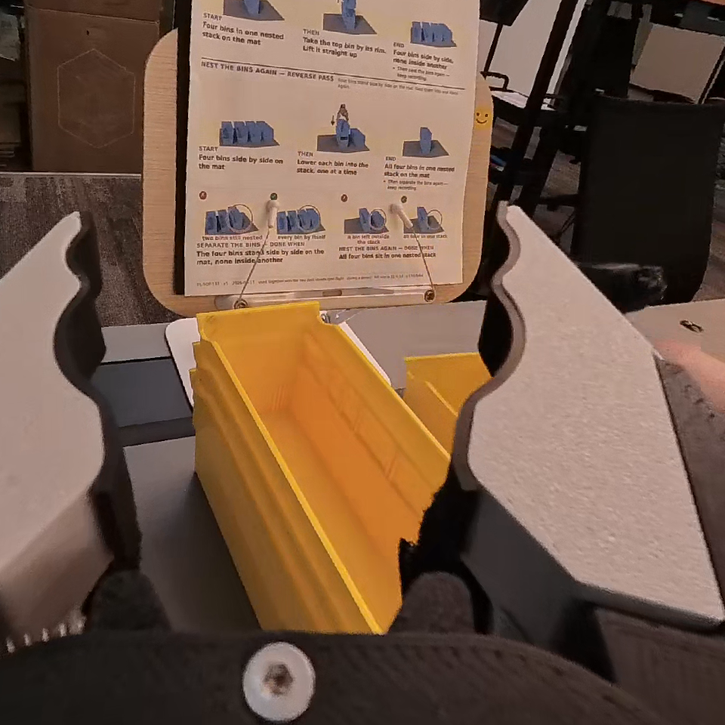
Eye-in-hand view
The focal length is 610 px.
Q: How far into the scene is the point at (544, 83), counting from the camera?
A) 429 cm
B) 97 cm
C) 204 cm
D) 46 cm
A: C
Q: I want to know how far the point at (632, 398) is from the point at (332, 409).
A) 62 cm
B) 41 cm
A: B
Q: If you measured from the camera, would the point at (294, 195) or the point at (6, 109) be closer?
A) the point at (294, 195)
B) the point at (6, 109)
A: A
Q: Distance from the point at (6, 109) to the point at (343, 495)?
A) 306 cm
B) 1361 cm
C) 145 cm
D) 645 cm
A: A
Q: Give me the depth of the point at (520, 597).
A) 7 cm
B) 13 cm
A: A
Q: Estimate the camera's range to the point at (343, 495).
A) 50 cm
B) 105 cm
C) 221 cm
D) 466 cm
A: A
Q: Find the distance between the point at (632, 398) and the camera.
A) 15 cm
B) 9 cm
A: B
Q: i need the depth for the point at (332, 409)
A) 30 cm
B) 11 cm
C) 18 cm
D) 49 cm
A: D
